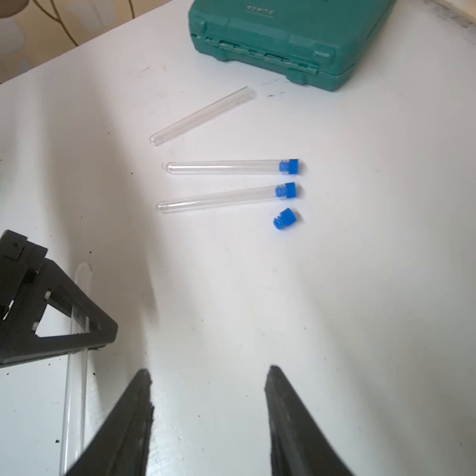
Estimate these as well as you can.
To aim at the tool case at (308, 40), must I shift up or down in what my camera sees? -> up
Is the separation between the test tube at (284, 190) and the tool tip below 20 cm? Answer yes or no. -> no
What's the remaining forward stroke to the blue stopper at (287, 219)? Answer in centimetres. -> 19.7 cm
Do I correct left or right to get aligned with the tool case at (308, 40)? -> right
How much further along its pointing direction must the tool tip go to reach the level of the tool case at (308, 40)? Answer in centimetres. -> 32.5 cm
